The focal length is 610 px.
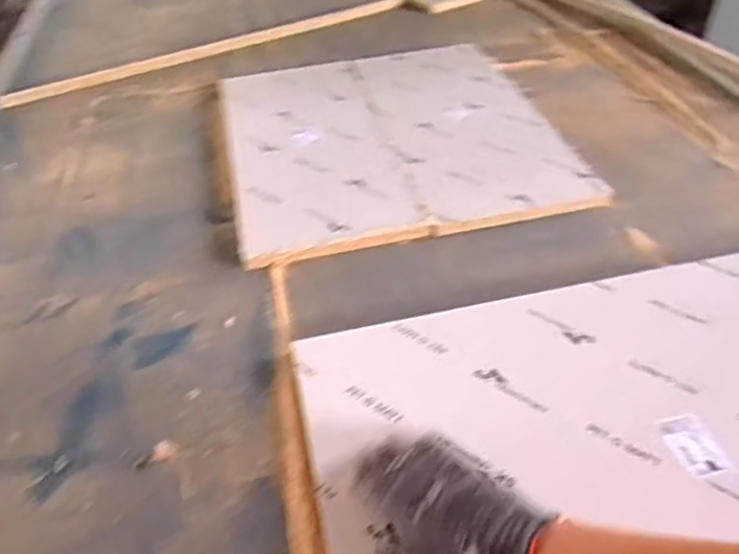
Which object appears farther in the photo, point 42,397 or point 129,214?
point 129,214

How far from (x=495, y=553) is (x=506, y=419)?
0.596 ft

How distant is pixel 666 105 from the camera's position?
1.12 meters

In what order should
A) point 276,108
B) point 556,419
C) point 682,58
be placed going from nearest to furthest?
1. point 556,419
2. point 276,108
3. point 682,58

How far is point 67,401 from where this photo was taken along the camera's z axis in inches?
25.89

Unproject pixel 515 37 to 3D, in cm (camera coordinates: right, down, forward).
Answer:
(33.1, -54.2, 137.6)

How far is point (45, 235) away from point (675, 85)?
1156 millimetres

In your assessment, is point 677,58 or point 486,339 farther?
point 677,58

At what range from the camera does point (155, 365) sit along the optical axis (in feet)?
2.24

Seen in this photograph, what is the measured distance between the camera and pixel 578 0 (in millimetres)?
1544

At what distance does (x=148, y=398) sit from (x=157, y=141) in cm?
59.1

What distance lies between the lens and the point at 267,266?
0.80 metres

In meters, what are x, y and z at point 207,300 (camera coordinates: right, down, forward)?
(-0.203, 0.029, 0.759)

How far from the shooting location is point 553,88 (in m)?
1.15

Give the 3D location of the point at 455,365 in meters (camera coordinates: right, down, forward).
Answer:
(0.091, 0.094, 0.646)

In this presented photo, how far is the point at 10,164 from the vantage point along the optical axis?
41.43 inches

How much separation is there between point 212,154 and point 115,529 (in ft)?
2.12

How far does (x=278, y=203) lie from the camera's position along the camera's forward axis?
0.88 meters

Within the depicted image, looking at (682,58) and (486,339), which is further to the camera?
(682,58)

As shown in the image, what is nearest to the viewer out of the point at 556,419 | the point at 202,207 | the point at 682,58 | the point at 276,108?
the point at 556,419

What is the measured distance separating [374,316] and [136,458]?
314mm

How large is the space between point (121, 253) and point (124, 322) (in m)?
0.15

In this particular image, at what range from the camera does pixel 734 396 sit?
0.59 metres
